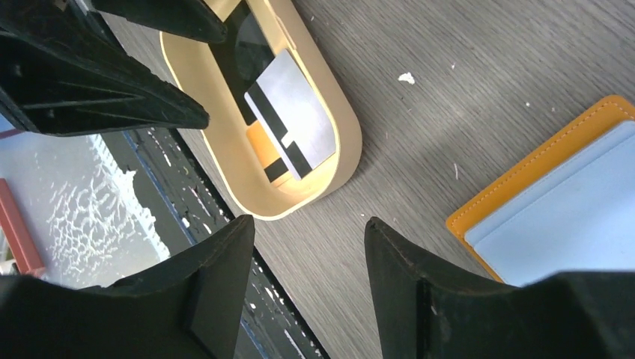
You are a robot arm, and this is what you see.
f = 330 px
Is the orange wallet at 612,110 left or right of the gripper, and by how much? Right: 14.3 centimetres.
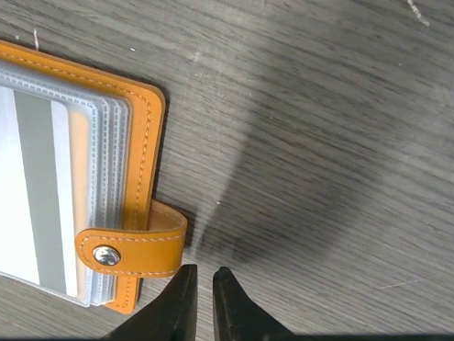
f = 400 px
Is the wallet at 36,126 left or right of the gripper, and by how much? Left: 5.2 centimetres.
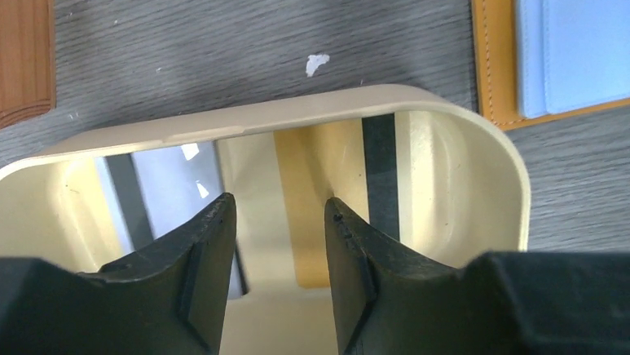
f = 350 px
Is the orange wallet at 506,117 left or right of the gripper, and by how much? Right: 8.8 centimetres.
